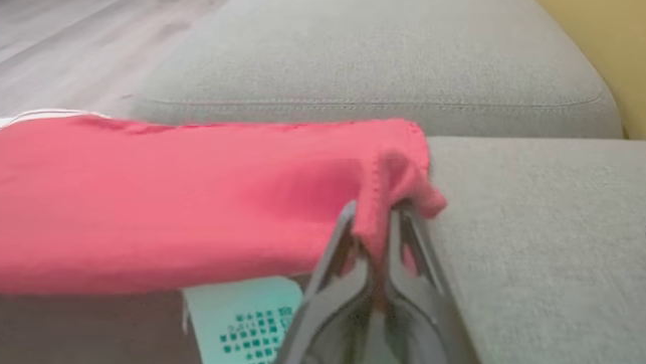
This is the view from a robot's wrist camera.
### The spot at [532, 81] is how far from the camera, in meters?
0.499 meters.

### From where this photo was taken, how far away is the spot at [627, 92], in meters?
0.539 meters.

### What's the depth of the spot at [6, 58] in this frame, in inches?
69.7 inches.

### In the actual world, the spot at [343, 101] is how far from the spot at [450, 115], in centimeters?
11.1 centimeters.

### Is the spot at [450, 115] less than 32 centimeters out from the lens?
No.

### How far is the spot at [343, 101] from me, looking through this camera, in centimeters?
50.8 centimeters.

